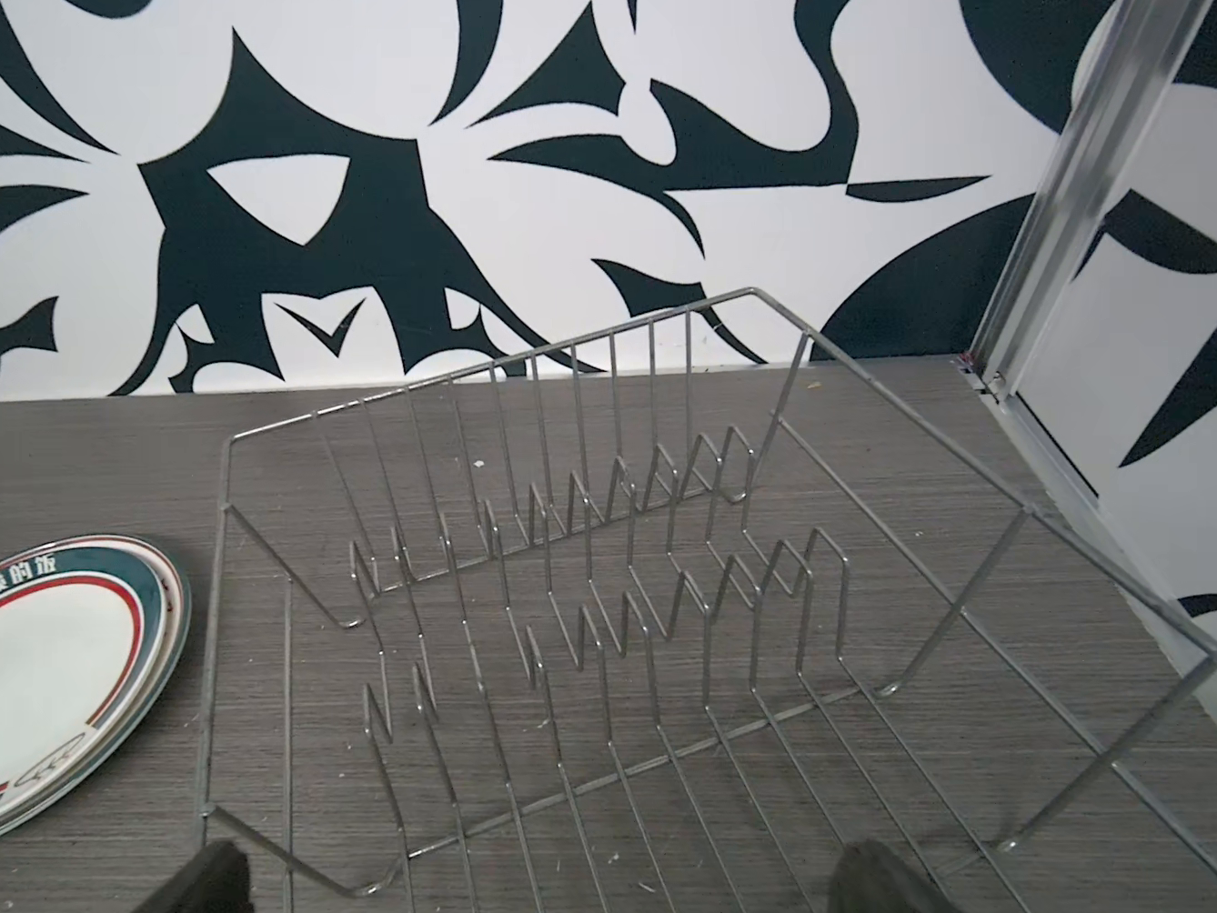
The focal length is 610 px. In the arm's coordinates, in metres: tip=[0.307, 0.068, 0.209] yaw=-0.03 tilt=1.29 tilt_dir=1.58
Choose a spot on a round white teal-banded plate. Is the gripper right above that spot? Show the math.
Round white teal-banded plate: pixel (13, 683)
Going straight down, the gripper lands: below the image
Error right in the image ~ -0.340 m
Error up in the image ~ 0.175 m
Image right, in the arm's axes = (cos(yaw), sin(yaw)) = (cos(-0.03), sin(-0.03)) = (1.000, -0.030)
Image up, in the arm's axes = (-sin(yaw), cos(yaw)) = (0.030, 1.000)
Move = error right * image right + error up * image up = -0.340 * (1.000, -0.030) + 0.175 * (0.030, 1.000) = (-0.335, 0.185) m
New position = tip + move = (0.307, 0.068) + (-0.335, 0.185) = (-0.028, 0.253) m
Distance to move = sqrt((-0.335)**2 + 0.185**2) = 0.383 m
Lined up (within 0.02 m)? 0.383 >= 0.02, so no
